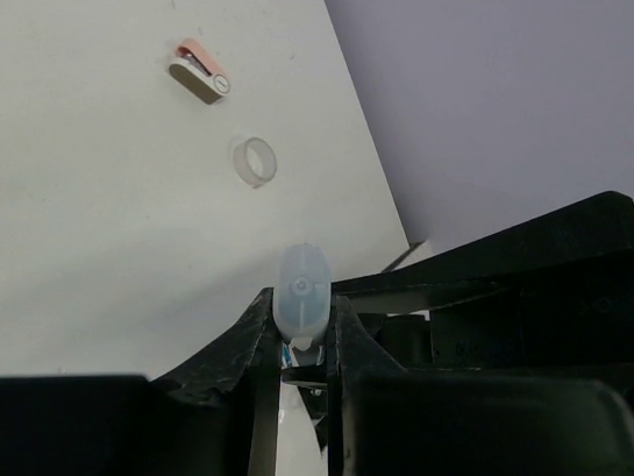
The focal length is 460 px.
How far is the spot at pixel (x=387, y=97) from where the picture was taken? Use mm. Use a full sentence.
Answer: From the look of it, the spot at pixel (x=387, y=97) is 757mm from the camera.
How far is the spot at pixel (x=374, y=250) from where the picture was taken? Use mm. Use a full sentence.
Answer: From the look of it, the spot at pixel (x=374, y=250) is 691mm from the camera.
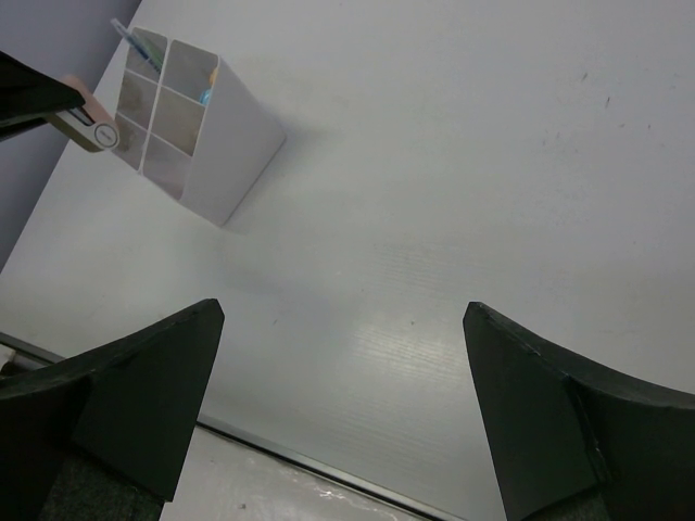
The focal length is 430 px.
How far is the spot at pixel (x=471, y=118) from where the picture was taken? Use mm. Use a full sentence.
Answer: From the look of it, the spot at pixel (x=471, y=118) is 433mm from the camera.
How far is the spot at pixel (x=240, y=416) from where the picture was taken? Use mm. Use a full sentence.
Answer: From the look of it, the spot at pixel (x=240, y=416) is 418mm from the camera.
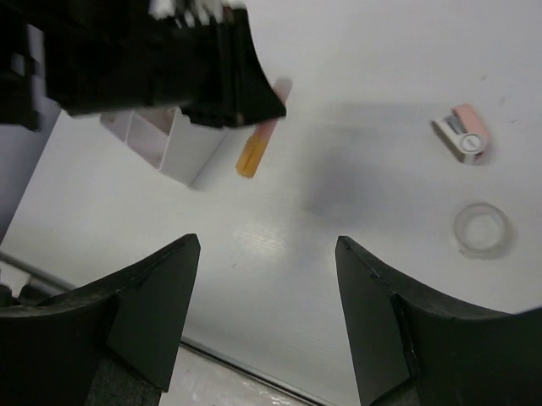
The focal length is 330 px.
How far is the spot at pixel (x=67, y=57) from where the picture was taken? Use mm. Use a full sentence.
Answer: From the look of it, the spot at pixel (x=67, y=57) is 187mm from the camera.
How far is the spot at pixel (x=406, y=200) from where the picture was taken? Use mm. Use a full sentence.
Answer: From the look of it, the spot at pixel (x=406, y=200) is 382mm from the camera.
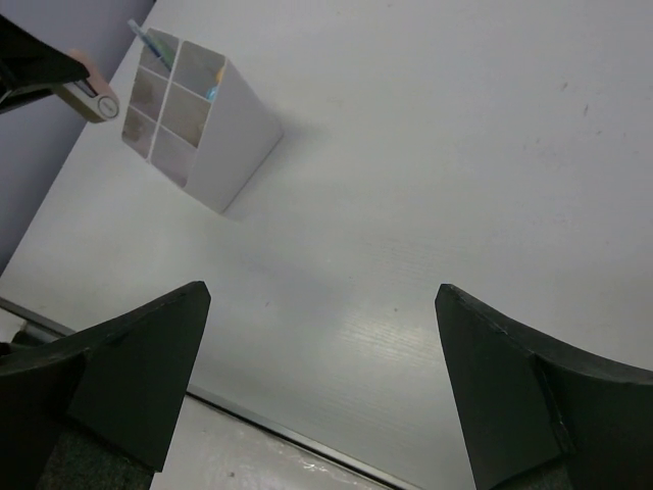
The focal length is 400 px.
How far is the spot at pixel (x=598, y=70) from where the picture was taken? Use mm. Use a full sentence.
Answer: From the look of it, the spot at pixel (x=598, y=70) is 395mm from the camera.
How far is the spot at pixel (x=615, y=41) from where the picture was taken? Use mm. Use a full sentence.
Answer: From the look of it, the spot at pixel (x=615, y=41) is 399mm from the camera.
